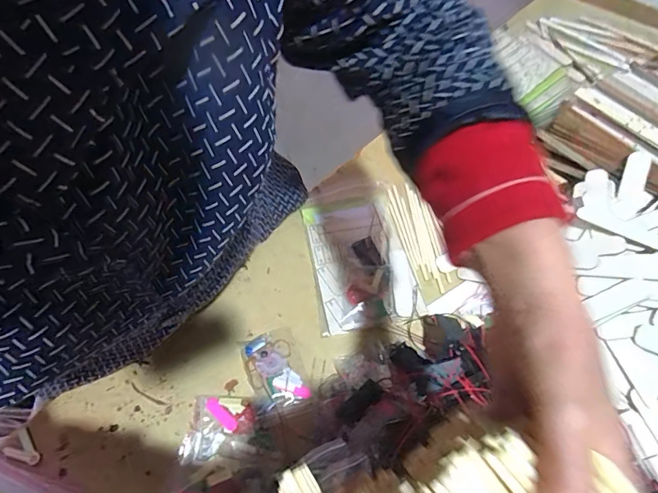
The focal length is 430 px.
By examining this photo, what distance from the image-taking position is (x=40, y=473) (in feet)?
1.615

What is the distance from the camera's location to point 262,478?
0.489 metres

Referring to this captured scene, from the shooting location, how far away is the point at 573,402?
0.191 m

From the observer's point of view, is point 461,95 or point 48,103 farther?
point 461,95

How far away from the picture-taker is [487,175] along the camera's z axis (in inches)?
10.59

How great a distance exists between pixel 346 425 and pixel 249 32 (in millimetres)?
428

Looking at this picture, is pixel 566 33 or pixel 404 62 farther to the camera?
pixel 566 33

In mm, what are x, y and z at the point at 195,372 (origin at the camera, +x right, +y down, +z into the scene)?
(-175, 165, 559)

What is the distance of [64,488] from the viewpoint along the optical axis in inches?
19.08

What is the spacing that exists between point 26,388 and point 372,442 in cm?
34.8

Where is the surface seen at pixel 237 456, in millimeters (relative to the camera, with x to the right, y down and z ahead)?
(-109, 251, 509)

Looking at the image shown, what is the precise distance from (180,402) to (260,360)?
0.372 feet

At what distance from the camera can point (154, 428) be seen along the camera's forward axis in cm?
52.6

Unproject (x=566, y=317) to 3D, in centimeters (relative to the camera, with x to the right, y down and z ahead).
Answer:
(12.1, 3.6, 21.6)

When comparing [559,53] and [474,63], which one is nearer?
[474,63]

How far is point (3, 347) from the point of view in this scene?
0.202 meters

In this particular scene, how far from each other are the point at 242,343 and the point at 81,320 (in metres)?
0.363

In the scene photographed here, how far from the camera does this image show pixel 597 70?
2.708ft

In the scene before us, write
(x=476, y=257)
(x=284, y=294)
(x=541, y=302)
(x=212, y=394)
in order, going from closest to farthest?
(x=541, y=302)
(x=476, y=257)
(x=212, y=394)
(x=284, y=294)

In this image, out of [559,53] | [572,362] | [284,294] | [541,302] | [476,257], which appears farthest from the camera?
[559,53]

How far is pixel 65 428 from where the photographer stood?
0.523m

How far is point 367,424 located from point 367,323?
14.4 centimetres

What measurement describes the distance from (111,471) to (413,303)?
0.430 metres
